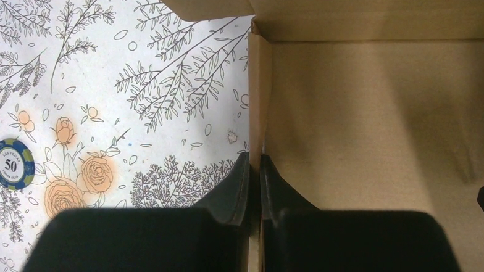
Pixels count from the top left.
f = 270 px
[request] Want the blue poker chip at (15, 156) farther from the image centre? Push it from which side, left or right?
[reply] Right.
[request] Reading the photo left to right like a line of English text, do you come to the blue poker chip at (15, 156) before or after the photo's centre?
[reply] Before.
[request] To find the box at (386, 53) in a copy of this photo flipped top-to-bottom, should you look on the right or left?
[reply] Right.
